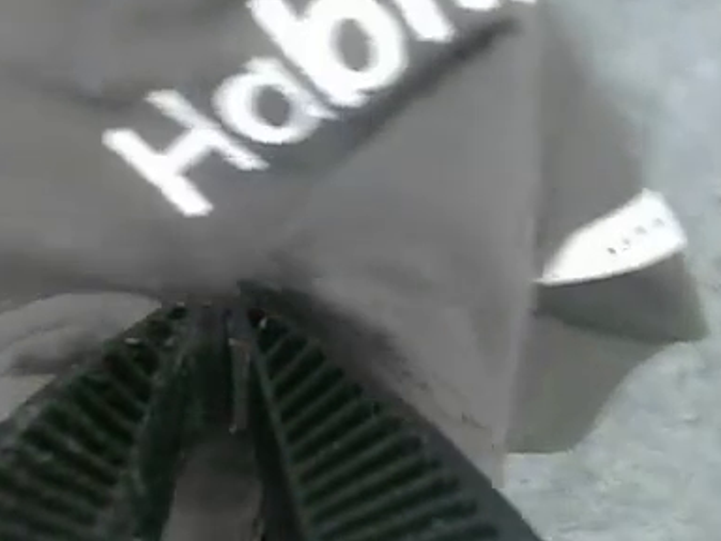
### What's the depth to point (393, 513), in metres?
0.093 m

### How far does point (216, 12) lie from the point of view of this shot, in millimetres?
123 mm

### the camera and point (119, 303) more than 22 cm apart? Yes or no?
No

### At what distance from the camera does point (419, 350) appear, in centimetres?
14.2 cm

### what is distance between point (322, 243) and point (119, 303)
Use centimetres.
3.6 cm

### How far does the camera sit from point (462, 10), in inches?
4.9 in

